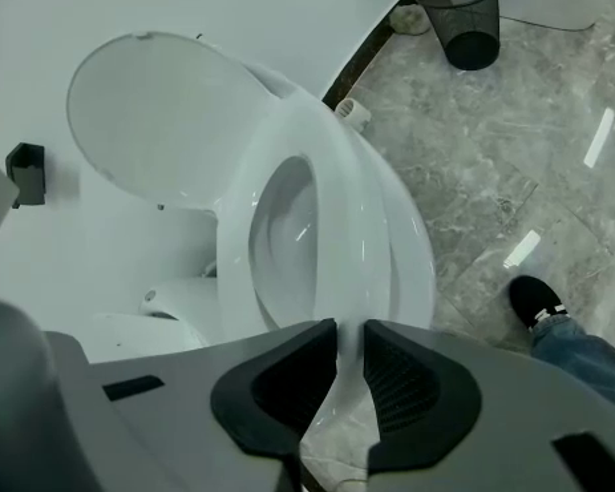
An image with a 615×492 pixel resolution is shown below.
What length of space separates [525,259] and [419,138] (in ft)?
1.543

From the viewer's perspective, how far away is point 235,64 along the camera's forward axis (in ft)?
0.934

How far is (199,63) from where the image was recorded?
0.873 ft

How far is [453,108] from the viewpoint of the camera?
1.361ft

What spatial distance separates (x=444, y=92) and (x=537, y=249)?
0.550m

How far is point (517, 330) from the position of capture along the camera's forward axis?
0.317 meters

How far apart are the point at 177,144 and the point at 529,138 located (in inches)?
33.29

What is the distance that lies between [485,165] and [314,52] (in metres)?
0.694

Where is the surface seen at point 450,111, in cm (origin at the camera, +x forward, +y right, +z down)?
(42.1, 42.1, -41.0)

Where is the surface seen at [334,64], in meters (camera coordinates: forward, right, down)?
(0.591, 0.070, -0.699)

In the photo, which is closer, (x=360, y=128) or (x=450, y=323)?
(x=450, y=323)

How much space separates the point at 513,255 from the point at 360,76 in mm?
892

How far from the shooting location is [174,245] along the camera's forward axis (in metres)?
0.899

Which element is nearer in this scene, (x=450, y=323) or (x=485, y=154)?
(x=485, y=154)

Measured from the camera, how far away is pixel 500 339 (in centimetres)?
35.1

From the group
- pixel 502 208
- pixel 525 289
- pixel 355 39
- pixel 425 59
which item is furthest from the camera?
pixel 355 39

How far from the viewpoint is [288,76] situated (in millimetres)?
573

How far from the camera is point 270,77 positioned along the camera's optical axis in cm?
32.4

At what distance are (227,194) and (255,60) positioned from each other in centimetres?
46.6

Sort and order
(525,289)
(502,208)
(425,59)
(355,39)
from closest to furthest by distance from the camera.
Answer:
(525,289) → (502,208) → (425,59) → (355,39)

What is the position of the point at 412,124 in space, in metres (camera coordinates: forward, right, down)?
(0.520, 0.332, -0.400)

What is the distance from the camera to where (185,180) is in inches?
16.57

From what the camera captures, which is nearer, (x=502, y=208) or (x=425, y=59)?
(x=502, y=208)
